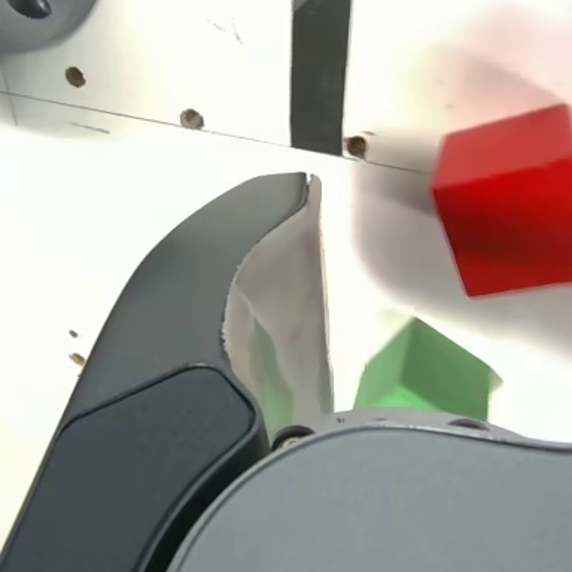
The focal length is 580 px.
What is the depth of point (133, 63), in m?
0.218
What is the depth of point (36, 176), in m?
0.265
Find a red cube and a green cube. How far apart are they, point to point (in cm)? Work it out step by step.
Red cube: at (520, 198), depth ~ 15.9 cm
Green cube: at (428, 377), depth ~ 22.2 cm
Gap across the image ~ 6.6 cm
Depth gap = 22.2 - 15.9 = 6.3 cm
Distance = sqrt(gap across the image**2 + depth gap**2) = sqrt(6.6**2 + 6.3**2) = 9.1 cm
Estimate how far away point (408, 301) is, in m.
0.240
